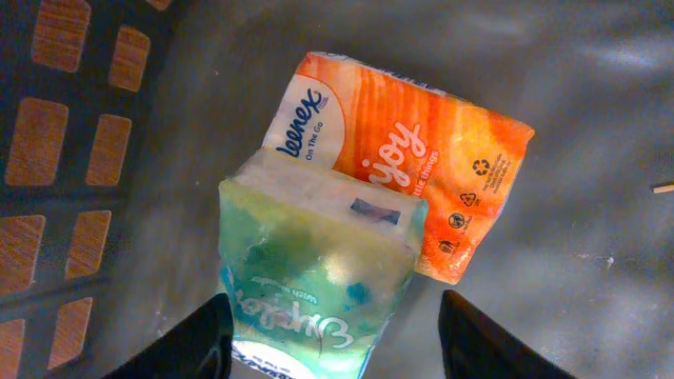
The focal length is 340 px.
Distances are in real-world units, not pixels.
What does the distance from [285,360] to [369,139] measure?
2.75 inches

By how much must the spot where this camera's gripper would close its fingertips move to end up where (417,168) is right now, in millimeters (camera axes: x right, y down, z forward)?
(24, -40, 4)

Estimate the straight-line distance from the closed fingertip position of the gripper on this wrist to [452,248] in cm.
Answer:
3.8

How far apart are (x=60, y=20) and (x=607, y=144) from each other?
0.172 m

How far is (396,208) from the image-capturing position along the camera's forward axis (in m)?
0.089

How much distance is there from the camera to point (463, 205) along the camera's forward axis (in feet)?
0.320

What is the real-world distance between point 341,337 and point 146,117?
0.110 metres

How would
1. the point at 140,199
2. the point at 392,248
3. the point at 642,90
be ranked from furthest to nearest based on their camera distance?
1. the point at 140,199
2. the point at 642,90
3. the point at 392,248

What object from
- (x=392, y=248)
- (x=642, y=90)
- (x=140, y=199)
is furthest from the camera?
(x=140, y=199)

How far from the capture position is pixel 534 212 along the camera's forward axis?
119mm

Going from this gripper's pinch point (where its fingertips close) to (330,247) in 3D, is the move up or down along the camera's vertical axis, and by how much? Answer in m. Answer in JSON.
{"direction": "up", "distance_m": 0.020}

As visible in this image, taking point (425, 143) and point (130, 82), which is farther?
point (130, 82)

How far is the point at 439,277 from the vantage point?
0.103m

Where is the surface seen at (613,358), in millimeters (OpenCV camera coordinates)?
(94, 58, 116)

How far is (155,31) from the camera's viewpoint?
0.402 feet

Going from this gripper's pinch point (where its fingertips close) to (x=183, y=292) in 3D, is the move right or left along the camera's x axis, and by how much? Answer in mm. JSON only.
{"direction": "left", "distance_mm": 66}

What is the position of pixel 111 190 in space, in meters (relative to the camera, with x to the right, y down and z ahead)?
(-0.086, 0.000, 0.128)

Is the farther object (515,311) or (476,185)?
(515,311)

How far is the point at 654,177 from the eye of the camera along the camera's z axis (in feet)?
0.362

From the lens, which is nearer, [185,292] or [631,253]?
[631,253]

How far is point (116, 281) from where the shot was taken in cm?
14.1

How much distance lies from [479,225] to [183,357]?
8.1 centimetres

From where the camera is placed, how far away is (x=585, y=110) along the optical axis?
113 mm

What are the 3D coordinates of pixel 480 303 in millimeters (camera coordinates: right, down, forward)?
(52, 41, 124)

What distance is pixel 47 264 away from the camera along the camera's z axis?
0.114 m
